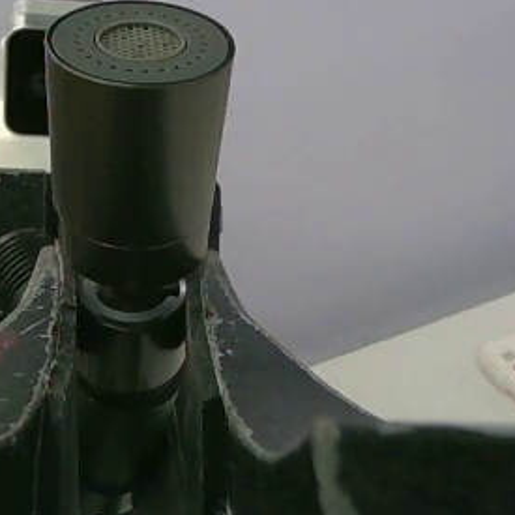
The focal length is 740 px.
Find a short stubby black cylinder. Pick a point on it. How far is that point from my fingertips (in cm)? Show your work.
Where the fingertips would meet: pixel (144, 267), depth ≈ 14.9 cm
Short stubby black cylinder: pixel (135, 68), depth ≈ 10.3 cm
Forward = object depth - fingertip depth = 10.3 - 14.9 = -4.6 cm
Right of the fingertips ≈ 0.0 cm
Down from the fingertips ≈ -3.4 cm
Distance = sqrt(forward^2 + right^2 + down^2) = sqrt((-4.6)^2 + 0.0^2 + (-3.4)^2) = 5.7 cm
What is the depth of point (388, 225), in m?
0.820
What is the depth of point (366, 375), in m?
0.731
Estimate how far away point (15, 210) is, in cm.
21.4
